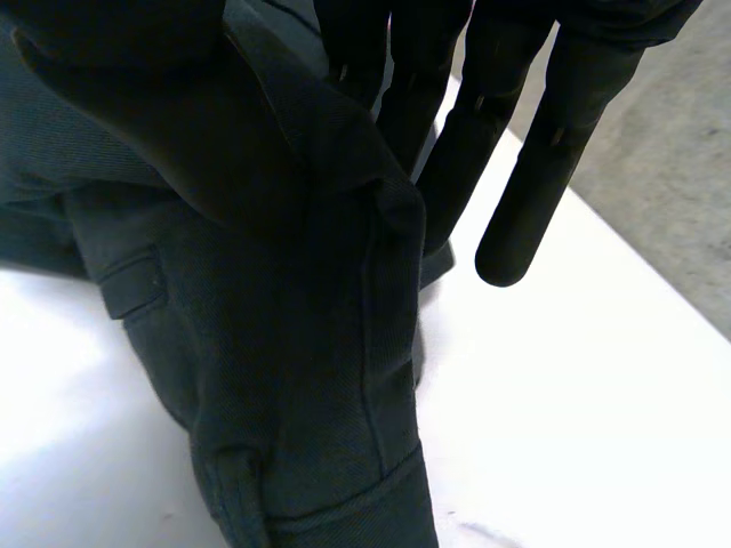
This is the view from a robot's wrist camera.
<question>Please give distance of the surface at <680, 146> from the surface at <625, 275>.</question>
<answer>Approximately 7.2 inches.</answer>
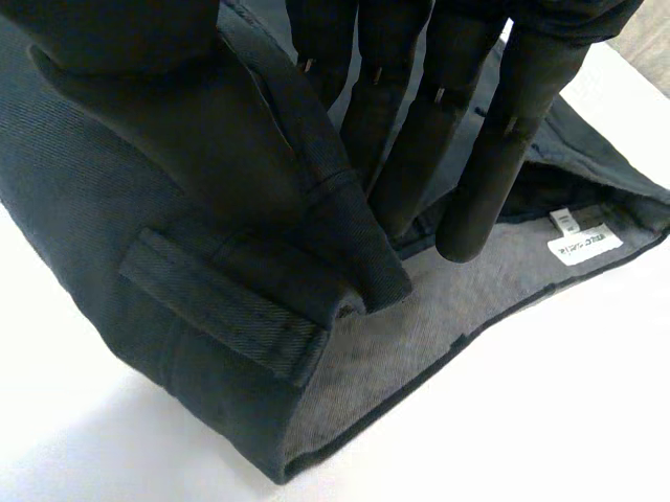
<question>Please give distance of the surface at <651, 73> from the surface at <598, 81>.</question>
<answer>Approximately 6.7 inches.</answer>
